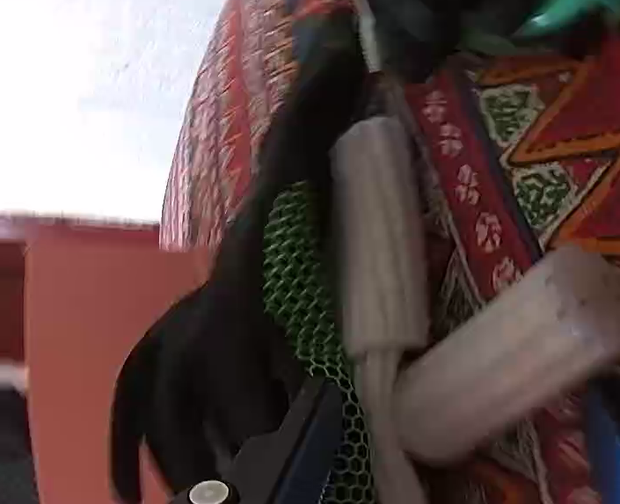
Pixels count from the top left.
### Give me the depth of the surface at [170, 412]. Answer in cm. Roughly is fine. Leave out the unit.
16

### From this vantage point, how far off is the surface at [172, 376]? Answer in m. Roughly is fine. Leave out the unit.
0.16

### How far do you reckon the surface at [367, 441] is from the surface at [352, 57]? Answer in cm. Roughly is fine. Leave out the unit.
14

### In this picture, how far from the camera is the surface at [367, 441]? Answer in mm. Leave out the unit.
141

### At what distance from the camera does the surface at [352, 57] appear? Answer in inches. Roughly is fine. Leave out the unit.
8

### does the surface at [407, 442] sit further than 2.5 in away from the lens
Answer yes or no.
Yes

